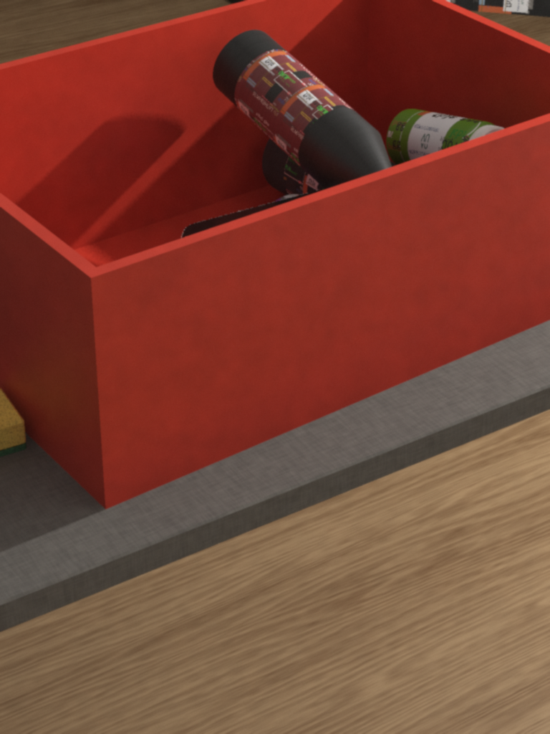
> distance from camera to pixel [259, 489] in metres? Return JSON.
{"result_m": 1.37}
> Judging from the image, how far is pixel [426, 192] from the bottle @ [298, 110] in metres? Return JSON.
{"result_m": 0.23}
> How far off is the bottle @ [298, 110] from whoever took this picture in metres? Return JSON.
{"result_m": 1.59}
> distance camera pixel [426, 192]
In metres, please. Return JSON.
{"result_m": 1.41}
